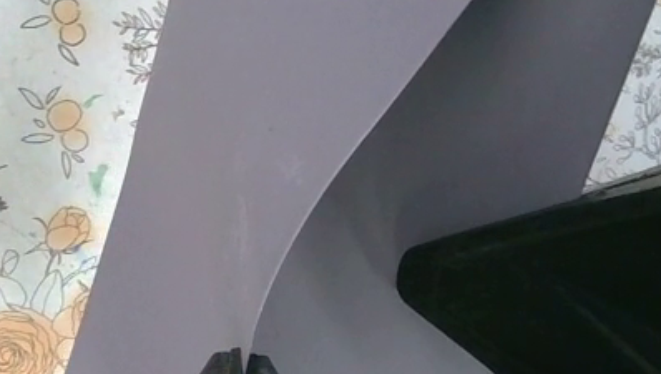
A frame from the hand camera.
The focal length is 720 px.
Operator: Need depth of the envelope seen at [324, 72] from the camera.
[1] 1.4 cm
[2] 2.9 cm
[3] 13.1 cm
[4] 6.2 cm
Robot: [3] 13.1 cm
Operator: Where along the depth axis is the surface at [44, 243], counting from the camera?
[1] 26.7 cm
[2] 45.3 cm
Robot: [1] 26.7 cm
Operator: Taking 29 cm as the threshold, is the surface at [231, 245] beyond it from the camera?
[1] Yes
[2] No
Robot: [2] No
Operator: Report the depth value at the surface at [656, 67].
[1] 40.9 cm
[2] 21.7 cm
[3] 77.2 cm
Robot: [1] 40.9 cm
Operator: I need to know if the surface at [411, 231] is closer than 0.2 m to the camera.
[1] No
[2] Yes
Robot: [2] Yes
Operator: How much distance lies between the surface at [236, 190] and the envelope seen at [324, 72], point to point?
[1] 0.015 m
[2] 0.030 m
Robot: [2] 0.030 m
